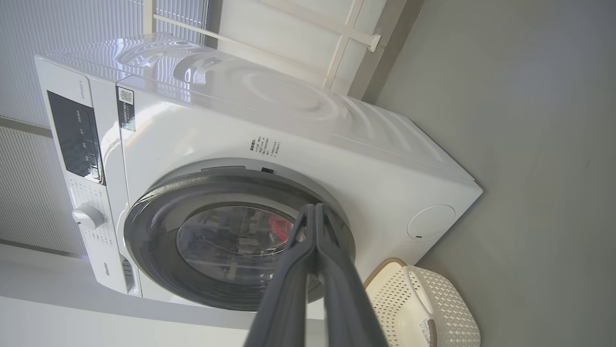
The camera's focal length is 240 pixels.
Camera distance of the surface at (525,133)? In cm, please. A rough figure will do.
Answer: Roughly 42 cm
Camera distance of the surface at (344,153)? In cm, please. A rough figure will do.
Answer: Roughly 39 cm
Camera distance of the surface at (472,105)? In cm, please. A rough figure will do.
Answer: Roughly 56 cm
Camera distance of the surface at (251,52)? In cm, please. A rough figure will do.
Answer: Roughly 101 cm
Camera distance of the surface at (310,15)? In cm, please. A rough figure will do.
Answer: Roughly 92 cm
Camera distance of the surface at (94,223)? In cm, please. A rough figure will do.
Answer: Roughly 45 cm
